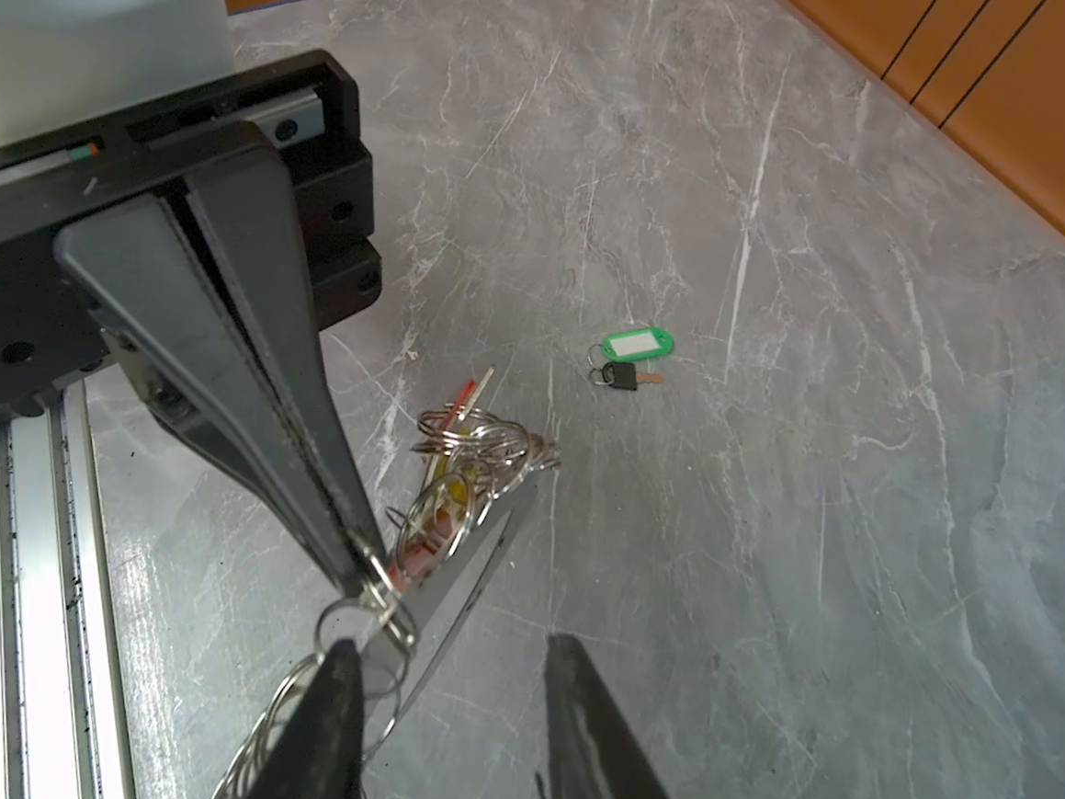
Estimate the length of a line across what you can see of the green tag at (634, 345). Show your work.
Real size: about 4.9 cm
Edges: (603, 352), (672, 338)
Size in pixels = sqrt((672 - 603)^2 + (352 - 338)^2) = 70 px
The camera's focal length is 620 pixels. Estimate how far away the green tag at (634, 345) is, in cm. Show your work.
Distance = focal length * real size / size in pixels = 620 * 4.9 / 70 = 43.4 cm
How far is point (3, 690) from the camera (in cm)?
30.1
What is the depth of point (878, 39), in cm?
61.4
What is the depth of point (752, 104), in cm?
56.1
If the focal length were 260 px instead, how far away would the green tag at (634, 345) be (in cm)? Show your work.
Distance = focal length * real size / size in pixels = 260 * 4.9 / 70 = 18.2 cm
